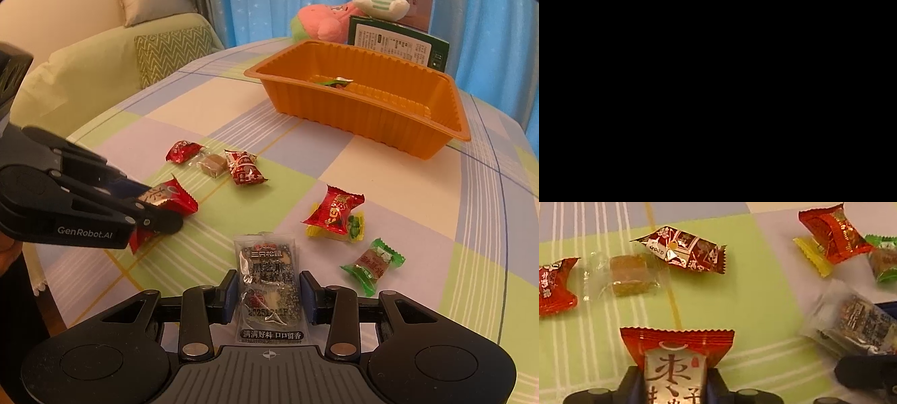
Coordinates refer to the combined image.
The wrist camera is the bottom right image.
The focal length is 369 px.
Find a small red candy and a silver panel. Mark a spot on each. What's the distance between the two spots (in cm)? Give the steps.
Small red candy: pixel (551, 287), depth ≈ 18.3 cm
Silver panel: pixel (673, 394), depth ≈ 13.5 cm
Gap across the image ≈ 7.5 cm
Depth gap = 18.3 - 13.5 = 4.8 cm
Total distance = √(gap across the image² + depth gap²) = √(7.5² + 4.8²) = 8.9 cm
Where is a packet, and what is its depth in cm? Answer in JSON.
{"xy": [857, 324], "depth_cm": 17.6}
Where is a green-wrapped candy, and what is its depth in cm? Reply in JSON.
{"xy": [887, 267], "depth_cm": 21.6}
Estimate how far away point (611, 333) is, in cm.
19.0
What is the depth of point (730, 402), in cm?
10.3
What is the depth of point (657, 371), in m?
0.141
